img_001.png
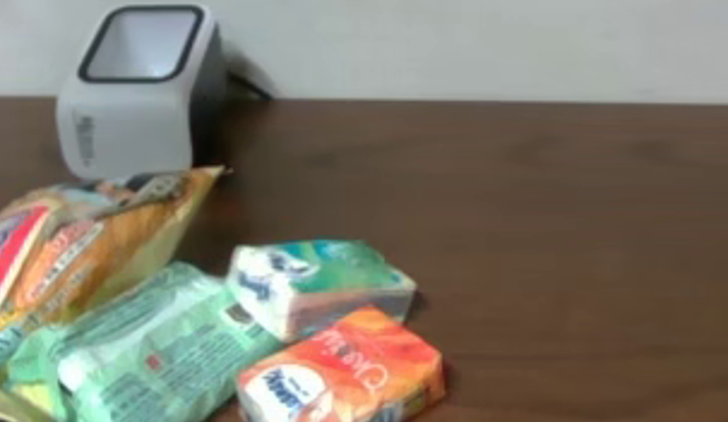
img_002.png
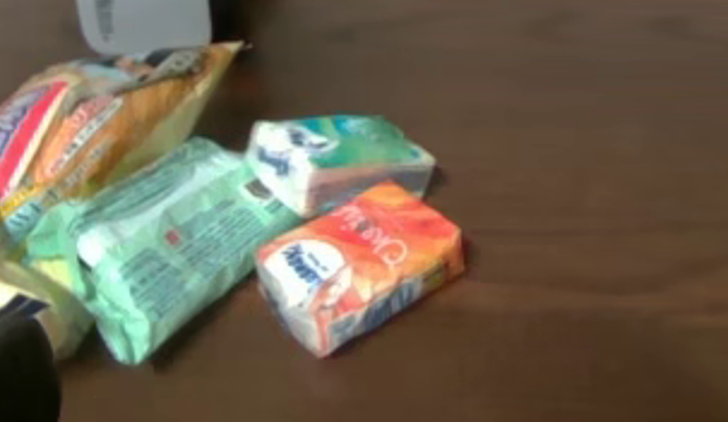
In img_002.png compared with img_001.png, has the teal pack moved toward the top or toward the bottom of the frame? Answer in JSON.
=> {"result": "toward the top"}
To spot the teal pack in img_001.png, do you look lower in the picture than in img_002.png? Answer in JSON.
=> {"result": "yes"}
